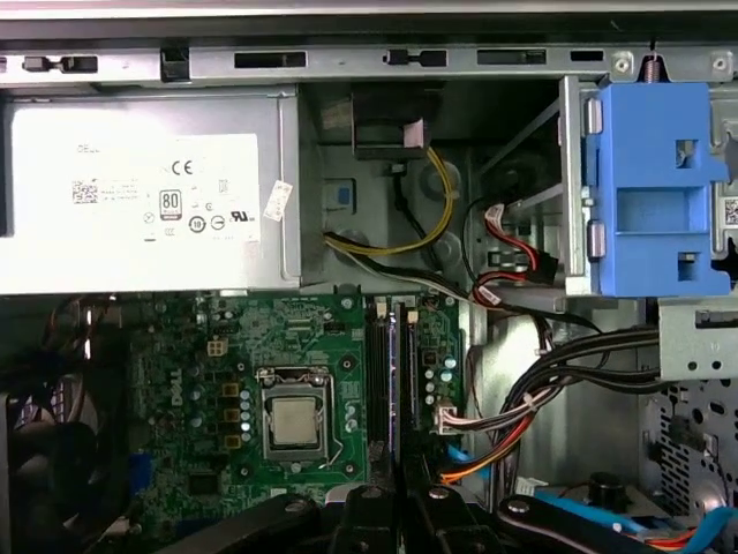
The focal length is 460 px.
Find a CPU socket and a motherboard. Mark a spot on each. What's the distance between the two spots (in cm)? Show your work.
CPU socket: at (295, 392), depth ≈ 32.0 cm
Motherboard: at (257, 391), depth ≈ 32.3 cm
Difference in the image plane ≈ 2.8 cm
Depth difference = 32.3 - 32.0 = 0.3 cm
Straight-line distance = √(difference in the image plane² + depth difference²) = √(2.8² + 0.3²) = 2.8 cm
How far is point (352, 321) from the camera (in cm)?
32.5
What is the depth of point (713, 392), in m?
0.285
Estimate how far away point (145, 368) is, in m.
0.323
